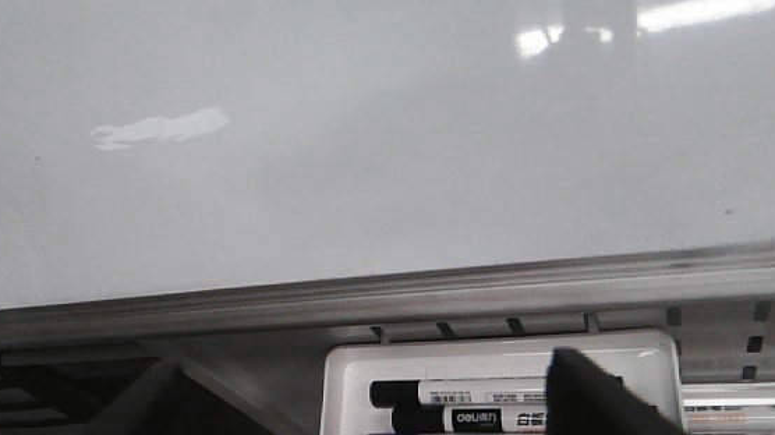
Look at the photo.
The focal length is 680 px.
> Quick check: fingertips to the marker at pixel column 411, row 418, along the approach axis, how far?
0.235 m
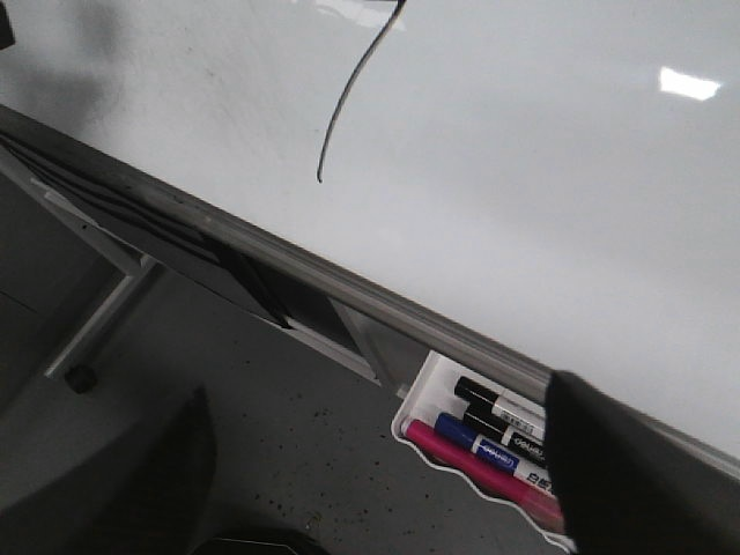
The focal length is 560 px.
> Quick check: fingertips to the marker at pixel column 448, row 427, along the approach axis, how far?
0.249 m
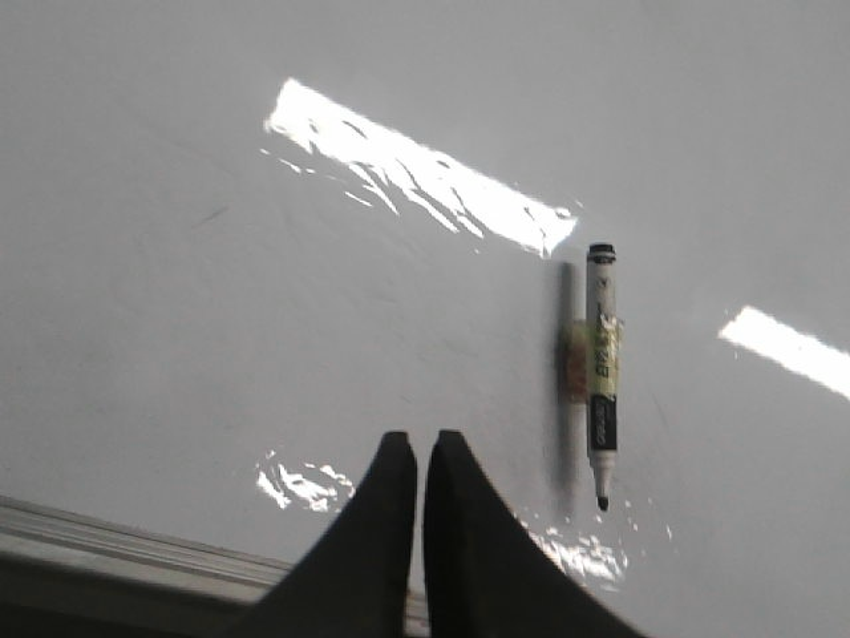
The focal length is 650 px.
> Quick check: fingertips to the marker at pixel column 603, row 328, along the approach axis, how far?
0.208 m
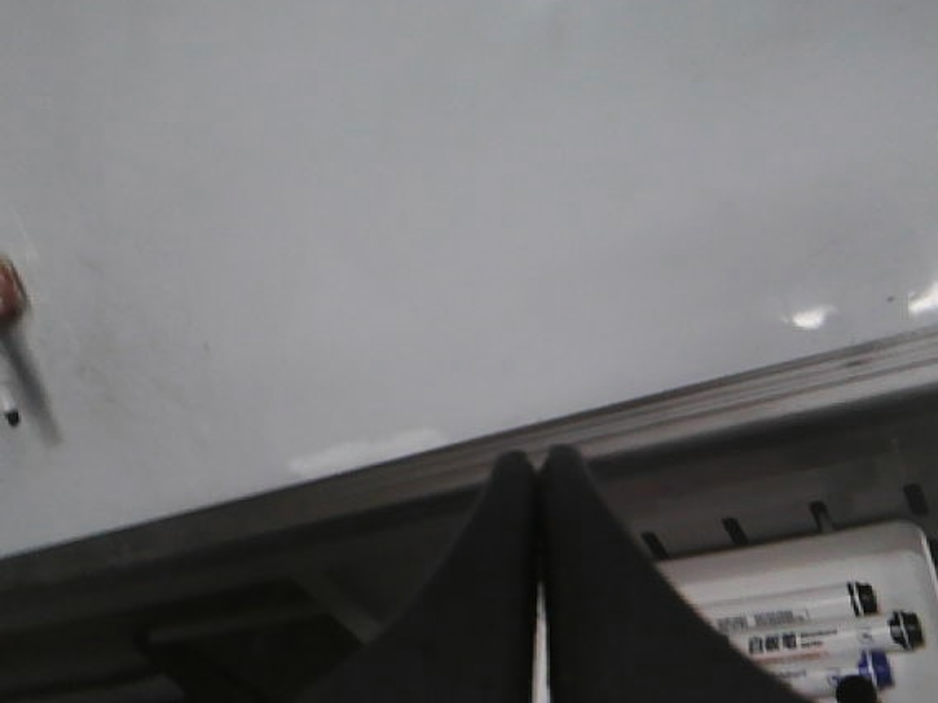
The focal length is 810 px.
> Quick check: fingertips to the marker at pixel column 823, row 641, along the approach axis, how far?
0.177 m
